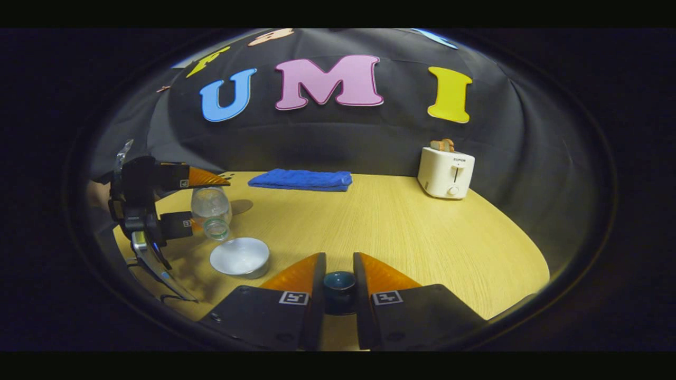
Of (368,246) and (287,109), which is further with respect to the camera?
(287,109)

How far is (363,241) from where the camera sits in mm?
292

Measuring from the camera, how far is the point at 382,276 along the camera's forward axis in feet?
0.317

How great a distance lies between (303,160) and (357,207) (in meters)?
0.351

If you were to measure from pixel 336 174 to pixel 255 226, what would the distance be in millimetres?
350

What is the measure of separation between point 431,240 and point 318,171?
51.1 centimetres

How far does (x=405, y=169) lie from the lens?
0.618 metres

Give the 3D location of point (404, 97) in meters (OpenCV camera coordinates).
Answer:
(0.221, -0.372, 0.455)

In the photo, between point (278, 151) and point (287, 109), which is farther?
point (278, 151)

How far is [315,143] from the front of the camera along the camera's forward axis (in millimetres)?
599

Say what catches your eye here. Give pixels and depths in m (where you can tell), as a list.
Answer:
- bottle [210,211]
- cup [339,284]: 0.099 m
- white toaster [446,171]: 0.395 m
- table [412,237]: 0.290 m
- round coaster [242,206]: 0.423 m
- blue towel [301,179]: 0.565 m

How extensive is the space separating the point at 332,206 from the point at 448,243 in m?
0.288

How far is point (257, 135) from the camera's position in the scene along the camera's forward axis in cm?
59.4

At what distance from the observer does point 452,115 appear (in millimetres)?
444

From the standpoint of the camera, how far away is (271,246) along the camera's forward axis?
0.279 meters

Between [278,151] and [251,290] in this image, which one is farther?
[278,151]

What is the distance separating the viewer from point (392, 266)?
224 mm

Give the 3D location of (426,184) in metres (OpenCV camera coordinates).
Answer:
(0.271, -0.035, 0.474)
